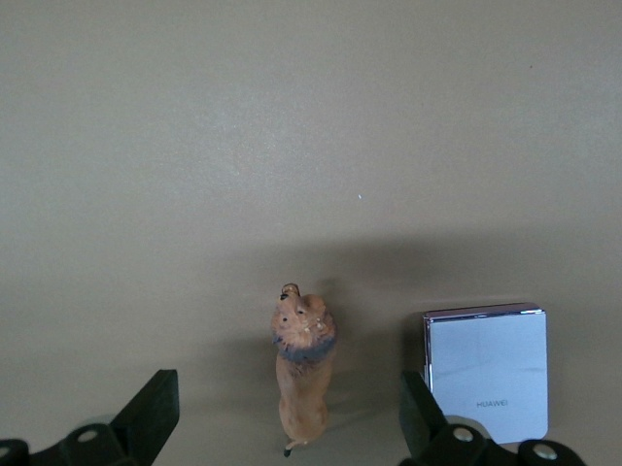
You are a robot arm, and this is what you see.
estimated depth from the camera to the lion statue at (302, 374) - 19 cm
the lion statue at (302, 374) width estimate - 3 cm
